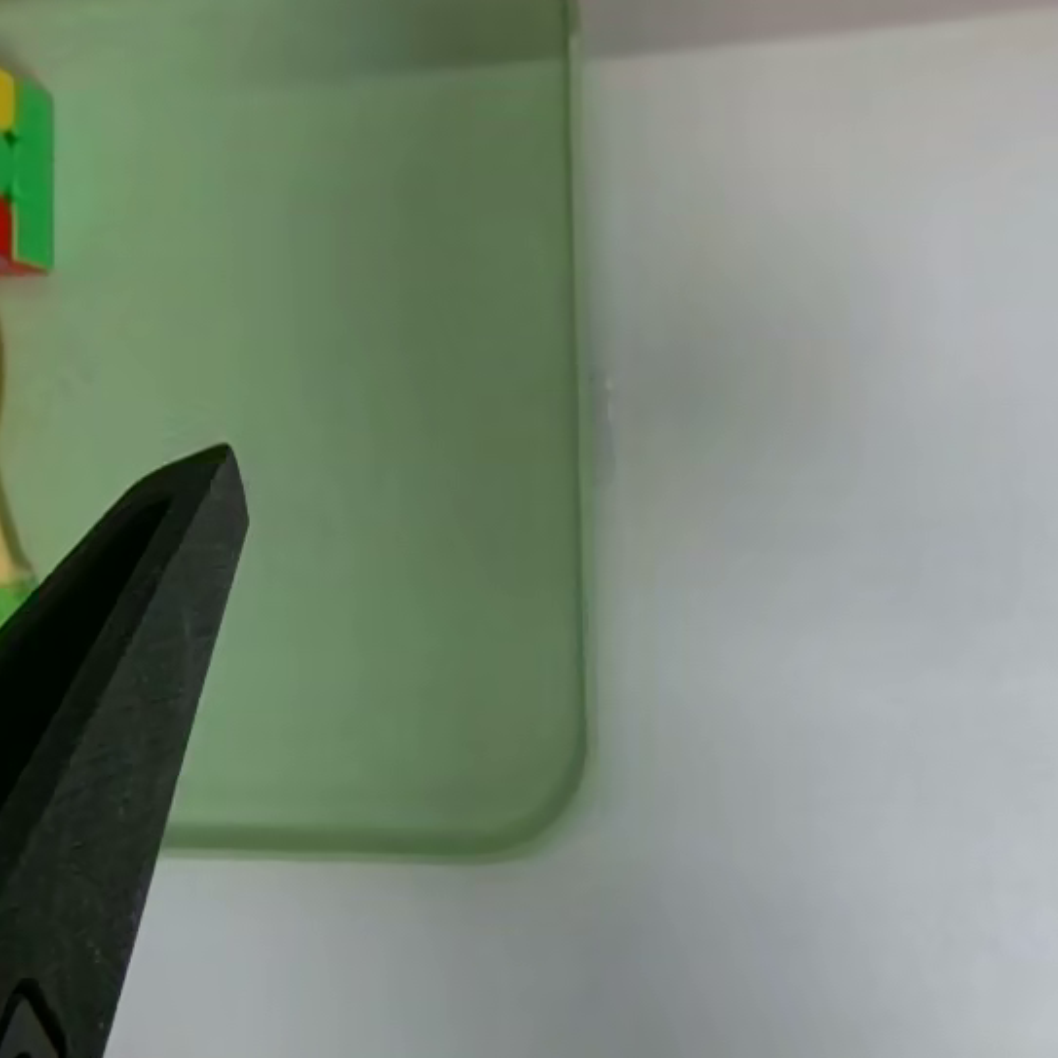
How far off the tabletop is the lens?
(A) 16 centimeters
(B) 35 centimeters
B

